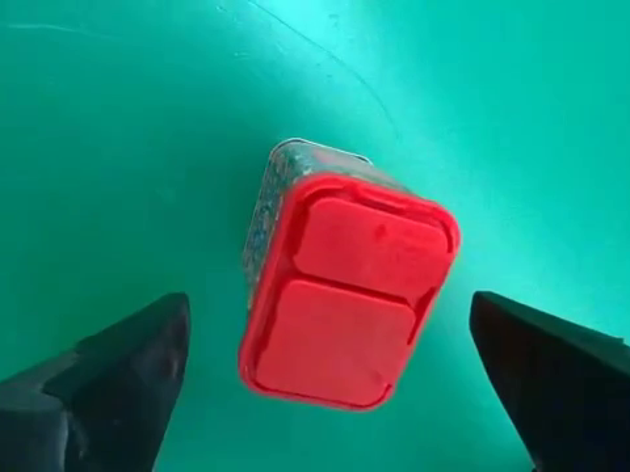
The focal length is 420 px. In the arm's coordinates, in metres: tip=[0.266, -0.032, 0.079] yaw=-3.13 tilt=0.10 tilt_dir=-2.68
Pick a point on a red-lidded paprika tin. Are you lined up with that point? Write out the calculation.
Red-lidded paprika tin: at (345, 291)
Going straight down, the gripper lands at: (334, 301)
Error right in the image: about 0.003 m
Error up in the image: about 0.003 m
Image right, in the arm's axes = (cos(yaw), sin(yaw)) = (cos(-3.13), sin(-3.13)) = (-1.000, -0.012)
Image up, in the arm's axes = (-sin(yaw), cos(yaw)) = (0.012, -1.000)
Move = error right * image right + error up * image up = 0.003 * (-1.000, -0.012) + 0.003 * (0.012, -1.000) = (-0.003, -0.003) m
New position = tip + move = (0.266, -0.032) + (-0.003, -0.003) = (0.263, -0.035) m
Distance to move = sqrt((-0.003)^2 + (-0.003)^2) = 0.004 m
Lined up (within 0.02 m)? 0.004 < 0.02, so yes
